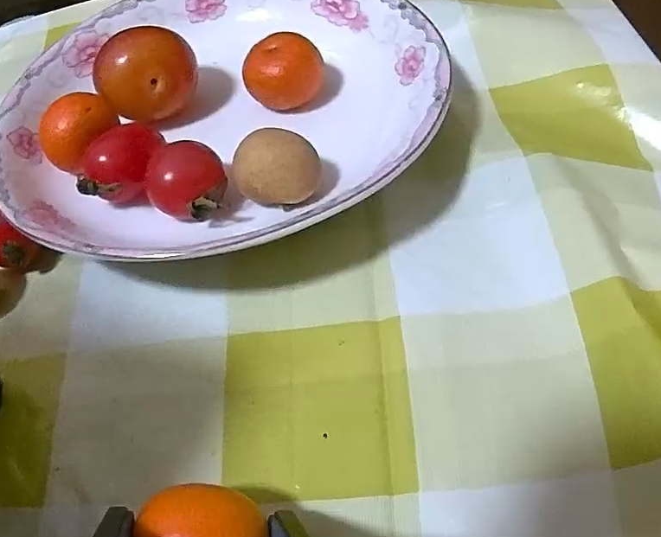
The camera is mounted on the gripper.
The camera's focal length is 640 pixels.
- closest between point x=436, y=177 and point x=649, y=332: Point x=649, y=332.
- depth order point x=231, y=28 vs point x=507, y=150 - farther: Point x=231, y=28.
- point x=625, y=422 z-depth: 6.7 inches.
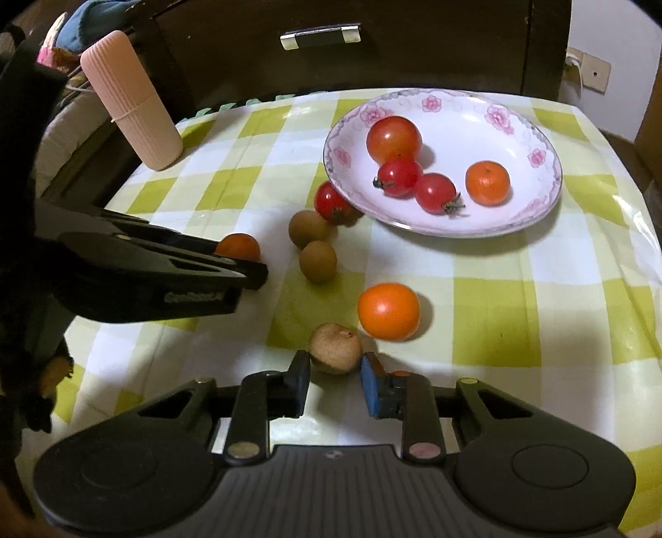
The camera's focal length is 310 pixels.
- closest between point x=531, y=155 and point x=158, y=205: Point x=531, y=155.
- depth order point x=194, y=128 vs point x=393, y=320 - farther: Point x=194, y=128.
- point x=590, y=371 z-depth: 5.2 inches.
